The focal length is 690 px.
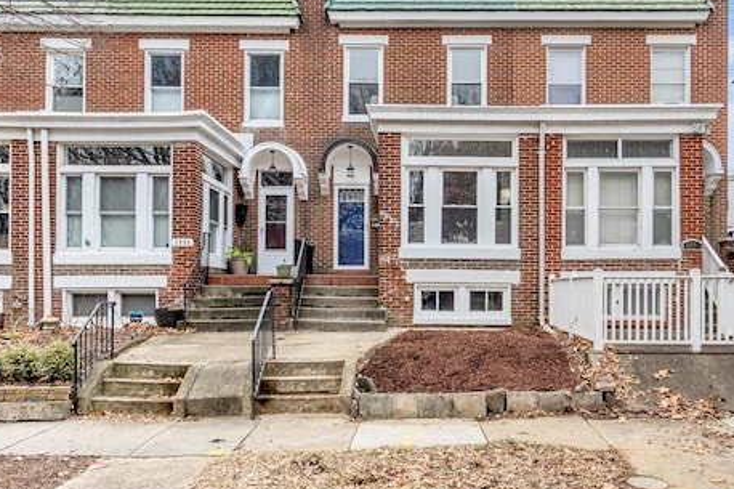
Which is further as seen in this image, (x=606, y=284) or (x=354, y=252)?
(x=354, y=252)

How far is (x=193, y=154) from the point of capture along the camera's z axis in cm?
1361

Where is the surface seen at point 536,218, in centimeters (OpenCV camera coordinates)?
(329, -50, 1331)

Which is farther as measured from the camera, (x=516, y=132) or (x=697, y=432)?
(x=516, y=132)

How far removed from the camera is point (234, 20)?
54.4ft

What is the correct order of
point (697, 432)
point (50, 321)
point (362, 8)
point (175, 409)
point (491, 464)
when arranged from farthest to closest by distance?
point (362, 8), point (50, 321), point (175, 409), point (697, 432), point (491, 464)

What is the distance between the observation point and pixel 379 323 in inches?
512

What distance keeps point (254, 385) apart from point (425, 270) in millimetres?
5186

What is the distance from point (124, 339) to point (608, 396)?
25.3 ft

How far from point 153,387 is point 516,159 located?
776 cm

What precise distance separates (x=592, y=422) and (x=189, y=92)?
1255cm

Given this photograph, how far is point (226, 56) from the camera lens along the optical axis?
16.9m

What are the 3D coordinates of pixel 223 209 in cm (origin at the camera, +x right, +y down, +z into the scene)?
(-320, -80, 1579)

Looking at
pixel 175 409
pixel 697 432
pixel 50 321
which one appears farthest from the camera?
pixel 50 321

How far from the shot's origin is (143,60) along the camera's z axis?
17035mm

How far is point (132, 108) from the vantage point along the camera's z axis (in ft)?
55.4

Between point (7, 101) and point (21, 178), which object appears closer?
point (21, 178)

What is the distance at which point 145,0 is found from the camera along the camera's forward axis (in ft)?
56.4

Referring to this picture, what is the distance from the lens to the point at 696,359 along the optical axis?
9525 millimetres

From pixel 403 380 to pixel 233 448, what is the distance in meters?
2.63

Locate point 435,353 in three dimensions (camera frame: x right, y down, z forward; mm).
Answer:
(989, 1568, 10043)

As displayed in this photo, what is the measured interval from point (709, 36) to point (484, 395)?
12.3m

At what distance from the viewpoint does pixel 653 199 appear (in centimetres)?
1302
